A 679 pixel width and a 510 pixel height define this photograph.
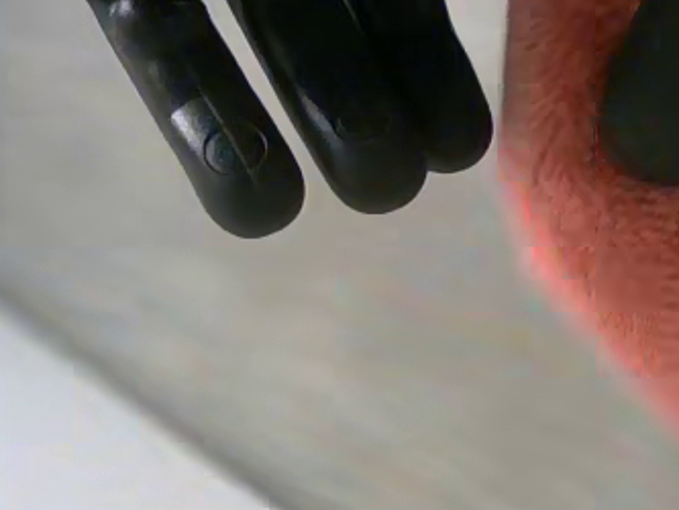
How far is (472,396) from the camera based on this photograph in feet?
1.952

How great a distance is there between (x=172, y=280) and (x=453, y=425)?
1.043 feet

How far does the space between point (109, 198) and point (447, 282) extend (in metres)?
0.394

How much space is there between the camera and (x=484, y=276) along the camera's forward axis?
23.29 inches

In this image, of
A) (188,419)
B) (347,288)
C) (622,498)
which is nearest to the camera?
(622,498)

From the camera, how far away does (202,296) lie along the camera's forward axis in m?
0.760

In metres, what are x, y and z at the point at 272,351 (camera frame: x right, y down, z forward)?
(-0.055, 0.083, 0.710)

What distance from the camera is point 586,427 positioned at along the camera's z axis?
543 millimetres

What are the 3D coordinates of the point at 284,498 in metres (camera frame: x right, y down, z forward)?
(-0.044, 0.206, 0.700)

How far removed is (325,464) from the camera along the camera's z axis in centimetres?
67.4

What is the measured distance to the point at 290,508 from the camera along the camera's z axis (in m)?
0.697

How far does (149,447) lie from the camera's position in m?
0.782

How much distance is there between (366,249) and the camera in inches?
25.78

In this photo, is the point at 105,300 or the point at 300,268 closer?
the point at 300,268

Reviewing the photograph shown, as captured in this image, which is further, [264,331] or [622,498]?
[264,331]

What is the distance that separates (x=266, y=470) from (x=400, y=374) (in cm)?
16.3

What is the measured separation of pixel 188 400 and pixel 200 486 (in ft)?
0.254

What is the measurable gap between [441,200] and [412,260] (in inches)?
2.05

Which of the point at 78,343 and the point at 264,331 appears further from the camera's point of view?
the point at 78,343

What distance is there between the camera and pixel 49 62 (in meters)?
0.907

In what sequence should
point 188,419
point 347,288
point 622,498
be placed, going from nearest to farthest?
point 622,498
point 347,288
point 188,419

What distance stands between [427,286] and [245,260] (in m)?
0.187

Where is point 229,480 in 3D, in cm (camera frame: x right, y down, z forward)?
(-9.5, 19.9, 74.1)
